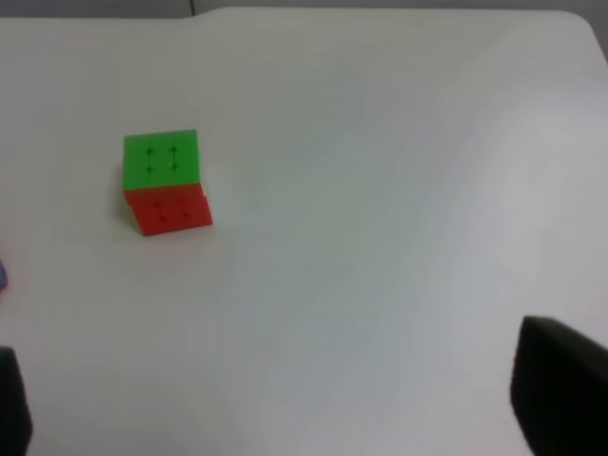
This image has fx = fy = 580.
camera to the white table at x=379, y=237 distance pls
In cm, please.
Around 45 centimeters.

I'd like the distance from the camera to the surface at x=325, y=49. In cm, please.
Roughly 58 centimeters from the viewpoint.

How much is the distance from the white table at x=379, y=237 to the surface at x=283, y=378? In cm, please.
The distance is about 13 centimeters.

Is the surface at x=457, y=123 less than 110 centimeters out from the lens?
yes

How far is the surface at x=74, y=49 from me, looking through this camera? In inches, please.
The camera is 23 inches from the surface at x=74, y=49.

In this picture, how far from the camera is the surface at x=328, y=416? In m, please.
0.37 meters or so.

